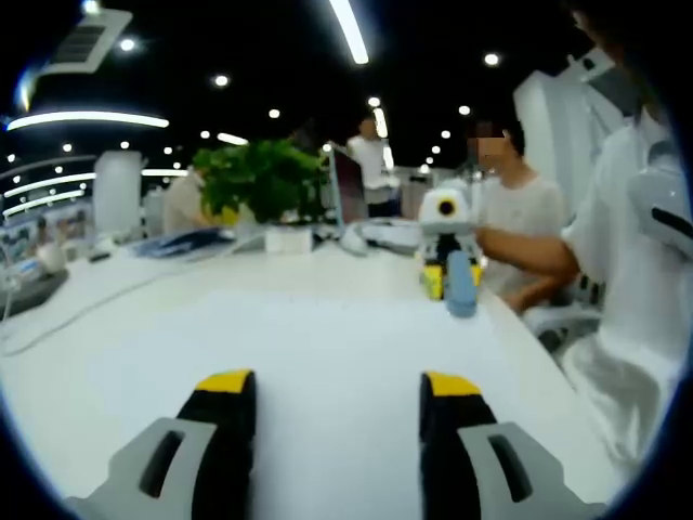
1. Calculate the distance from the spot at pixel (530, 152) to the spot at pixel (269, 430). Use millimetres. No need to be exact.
3058 mm
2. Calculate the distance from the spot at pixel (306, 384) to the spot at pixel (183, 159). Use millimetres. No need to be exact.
6197 mm
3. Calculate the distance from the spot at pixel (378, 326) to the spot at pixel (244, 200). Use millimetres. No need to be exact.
386 mm
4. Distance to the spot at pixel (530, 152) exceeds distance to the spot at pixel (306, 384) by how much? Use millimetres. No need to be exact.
1644 mm
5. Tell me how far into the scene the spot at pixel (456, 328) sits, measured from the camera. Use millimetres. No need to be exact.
181 mm
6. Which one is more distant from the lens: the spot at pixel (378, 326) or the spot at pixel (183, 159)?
the spot at pixel (183, 159)
